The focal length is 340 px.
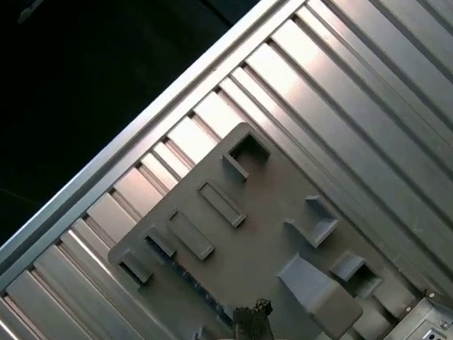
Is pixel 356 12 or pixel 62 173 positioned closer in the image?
pixel 356 12

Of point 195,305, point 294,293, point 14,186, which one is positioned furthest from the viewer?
point 14,186

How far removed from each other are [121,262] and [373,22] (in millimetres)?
376

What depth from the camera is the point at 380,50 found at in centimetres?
38.1

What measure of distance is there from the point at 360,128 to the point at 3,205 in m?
1.23

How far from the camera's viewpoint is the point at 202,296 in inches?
13.72

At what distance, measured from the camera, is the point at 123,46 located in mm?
1214

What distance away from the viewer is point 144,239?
33.3 cm

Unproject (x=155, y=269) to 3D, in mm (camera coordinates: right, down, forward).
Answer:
(-74, 104, 352)

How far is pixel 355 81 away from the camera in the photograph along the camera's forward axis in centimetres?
37.9

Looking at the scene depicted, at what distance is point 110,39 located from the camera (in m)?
1.22

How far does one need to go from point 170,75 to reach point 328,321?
110.5cm

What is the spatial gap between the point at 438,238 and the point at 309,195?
15.1cm

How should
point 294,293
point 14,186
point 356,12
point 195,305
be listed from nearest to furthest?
point 294,293, point 195,305, point 356,12, point 14,186

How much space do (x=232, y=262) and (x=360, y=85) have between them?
0.24 meters

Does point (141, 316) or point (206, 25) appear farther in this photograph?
point (206, 25)

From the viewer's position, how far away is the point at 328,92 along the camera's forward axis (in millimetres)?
377

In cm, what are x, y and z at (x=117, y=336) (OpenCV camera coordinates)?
(-11.5, 17.6, 35.2)

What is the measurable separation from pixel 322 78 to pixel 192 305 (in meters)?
0.28

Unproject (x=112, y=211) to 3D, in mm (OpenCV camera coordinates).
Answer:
(-123, 44, 365)

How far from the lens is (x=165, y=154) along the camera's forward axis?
1.218 feet

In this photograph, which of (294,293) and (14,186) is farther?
(14,186)

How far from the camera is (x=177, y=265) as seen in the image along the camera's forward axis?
348 millimetres
